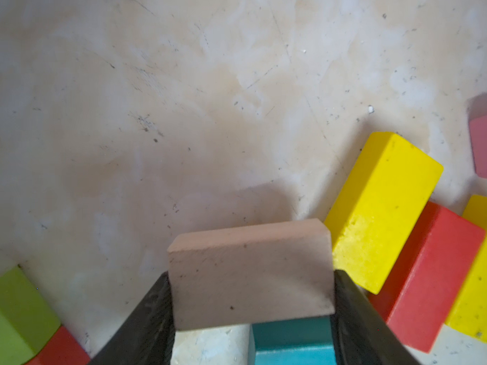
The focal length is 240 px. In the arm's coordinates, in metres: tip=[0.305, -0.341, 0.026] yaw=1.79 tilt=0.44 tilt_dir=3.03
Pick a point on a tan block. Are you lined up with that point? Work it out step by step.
Tan block: pixel (251, 260)
Spot straight below the gripper: (249, 286)
Error right in the picture: about 0.000 m
Error up in the picture: about 0.016 m
Picture right, in the arm's axes = (cos(yaw), sin(yaw)) = (cos(1.79), sin(1.79)) = (-0.217, 0.976)
Picture up, in the arm's axes = (-sin(yaw), cos(yaw)) = (-0.976, -0.217)
Move = error right * picture right + error up * picture up = 0.000 * (-0.217, 0.976) + 0.016 * (-0.976, -0.217) = (-0.016, -0.003) m
Goal = tip + move = (0.305, -0.341) + (-0.016, -0.003) = (0.289, -0.344) m
Distance to move = sqrt((-0.016)^2 + (-0.003)^2) = 0.016 m
Lined up (within 0.02 m)? 0.016 < 0.02, so yes
